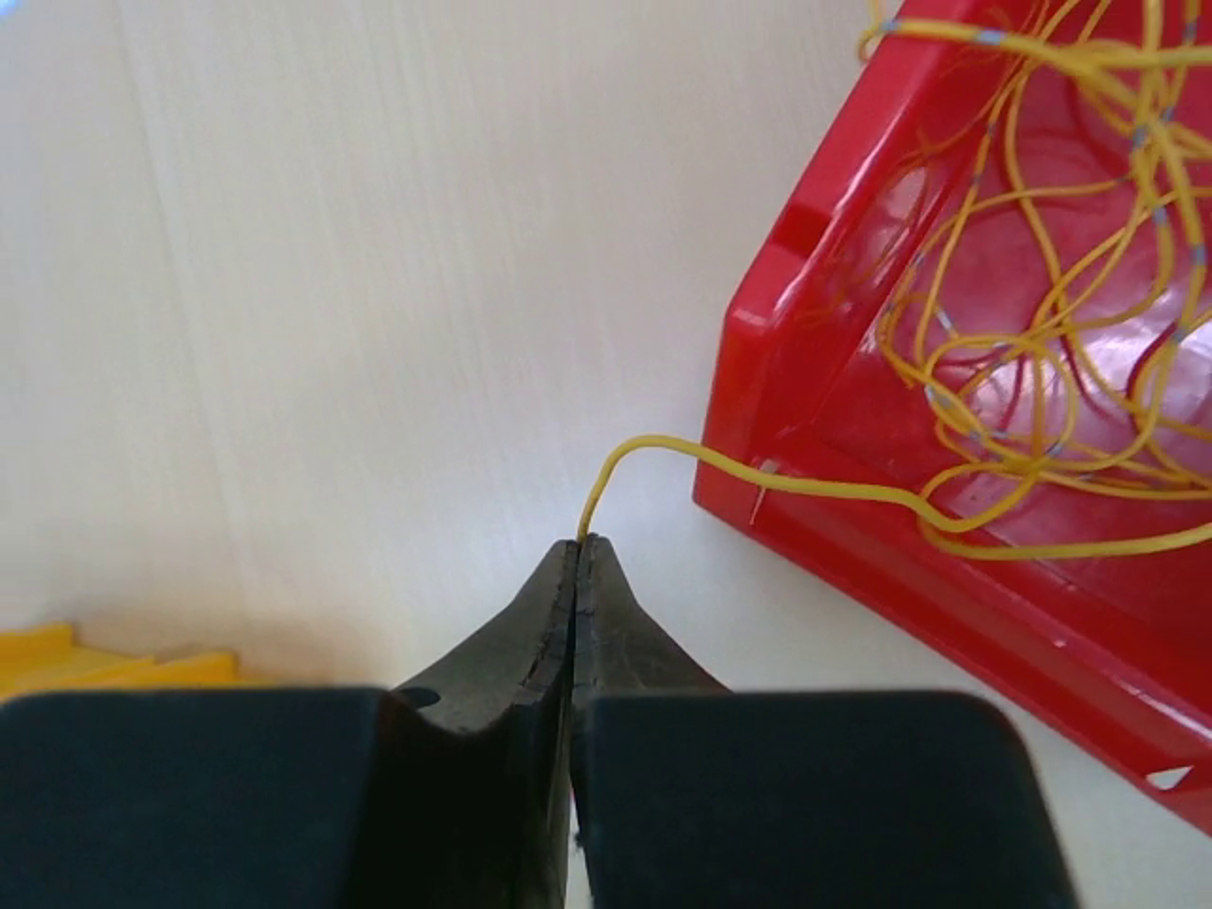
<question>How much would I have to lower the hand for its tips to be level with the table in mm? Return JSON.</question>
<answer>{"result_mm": 61}</answer>
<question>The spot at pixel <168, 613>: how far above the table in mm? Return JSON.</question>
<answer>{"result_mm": 0}</answer>
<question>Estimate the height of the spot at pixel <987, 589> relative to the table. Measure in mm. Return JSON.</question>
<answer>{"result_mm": 43}</answer>
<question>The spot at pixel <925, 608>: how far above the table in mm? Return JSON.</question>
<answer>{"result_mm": 34}</answer>
